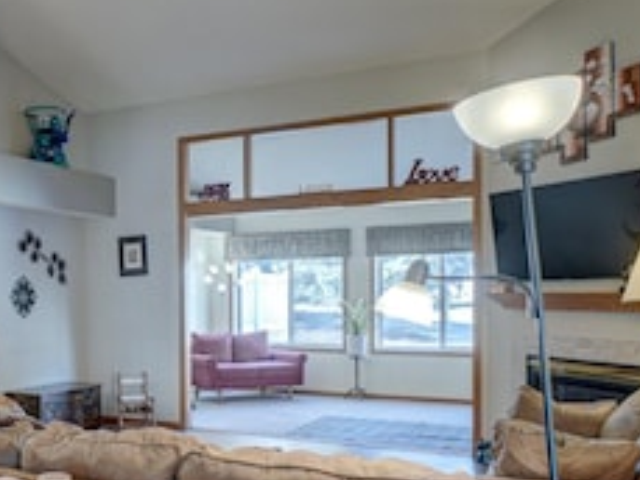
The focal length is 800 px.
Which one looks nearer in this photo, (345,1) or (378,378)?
(345,1)

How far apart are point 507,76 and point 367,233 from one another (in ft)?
15.6

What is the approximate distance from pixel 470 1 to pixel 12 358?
4.62 m

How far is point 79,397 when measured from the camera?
696 cm

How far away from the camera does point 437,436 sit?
26.8ft

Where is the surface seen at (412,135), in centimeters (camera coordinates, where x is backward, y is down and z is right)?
(-704, -82, 66)

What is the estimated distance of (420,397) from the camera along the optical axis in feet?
35.2

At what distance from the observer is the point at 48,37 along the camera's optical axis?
653 centimetres

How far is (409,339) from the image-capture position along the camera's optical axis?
11.0 metres

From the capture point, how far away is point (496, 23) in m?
6.32

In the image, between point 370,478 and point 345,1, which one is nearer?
point 370,478

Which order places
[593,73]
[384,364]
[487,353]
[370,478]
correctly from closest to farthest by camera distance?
[370,478] → [593,73] → [487,353] → [384,364]

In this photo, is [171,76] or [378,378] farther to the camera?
[378,378]

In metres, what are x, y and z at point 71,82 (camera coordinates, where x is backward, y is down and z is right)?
(-7.28, -1.48, -2.31)

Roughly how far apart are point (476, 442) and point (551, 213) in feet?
5.87

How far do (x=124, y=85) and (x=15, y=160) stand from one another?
1.42m

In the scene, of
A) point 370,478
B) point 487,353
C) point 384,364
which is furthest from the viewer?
point 384,364

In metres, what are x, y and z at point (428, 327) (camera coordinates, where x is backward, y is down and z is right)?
(-10.98, 1.16, 1.27)

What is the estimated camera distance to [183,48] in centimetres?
663

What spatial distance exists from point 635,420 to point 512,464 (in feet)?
2.68

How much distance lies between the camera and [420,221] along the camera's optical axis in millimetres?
10786

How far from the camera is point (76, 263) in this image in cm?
780

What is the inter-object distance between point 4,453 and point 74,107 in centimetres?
579
